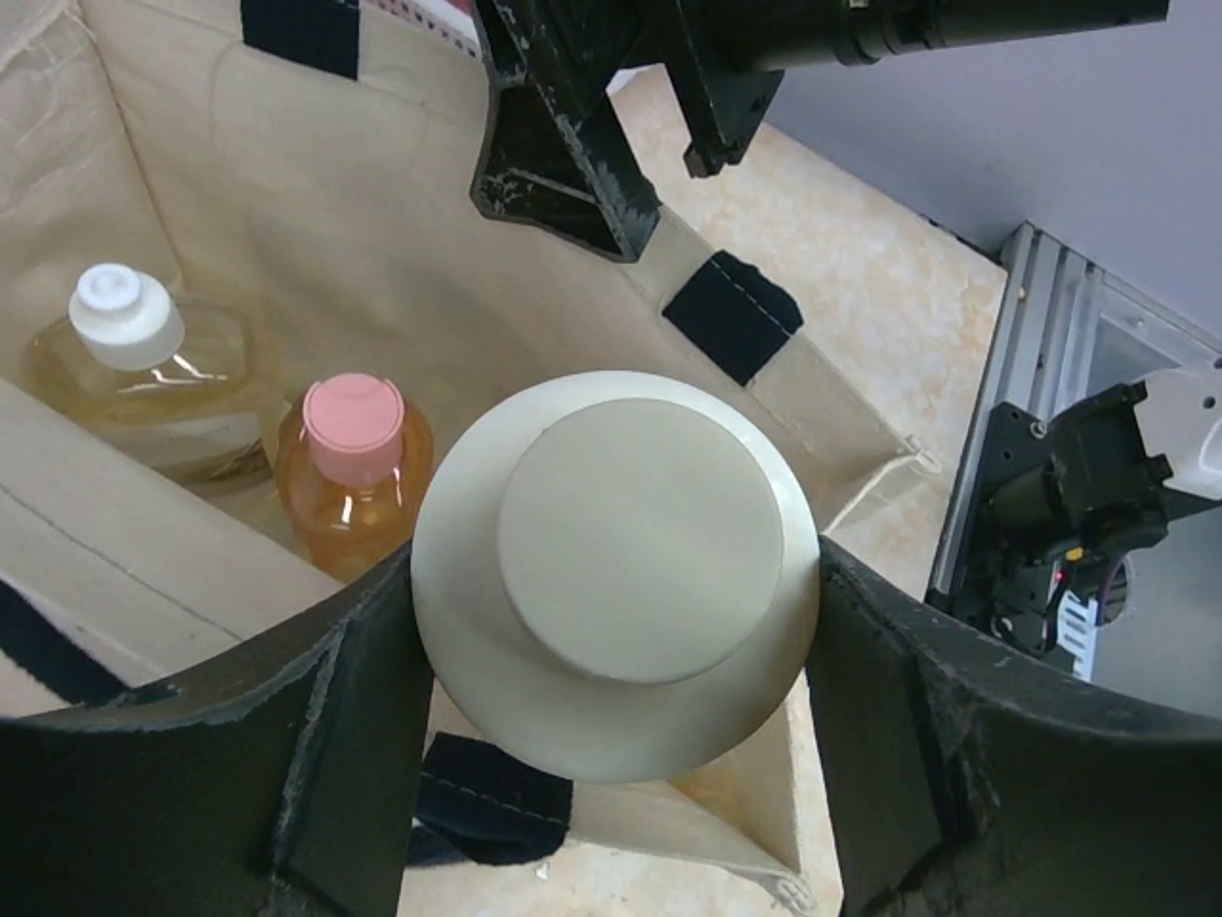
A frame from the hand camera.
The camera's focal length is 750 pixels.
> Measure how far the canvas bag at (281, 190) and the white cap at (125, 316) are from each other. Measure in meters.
~0.088 meters.
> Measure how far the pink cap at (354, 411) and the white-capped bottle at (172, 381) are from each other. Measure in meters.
~0.089 meters.
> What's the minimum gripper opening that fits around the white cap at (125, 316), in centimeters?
~3.0 centimeters.
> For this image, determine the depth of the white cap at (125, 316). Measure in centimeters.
~24.2 centimeters.
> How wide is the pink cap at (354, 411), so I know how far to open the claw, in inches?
~1.1 inches.
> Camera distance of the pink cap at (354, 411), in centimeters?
~23.4 centimeters.
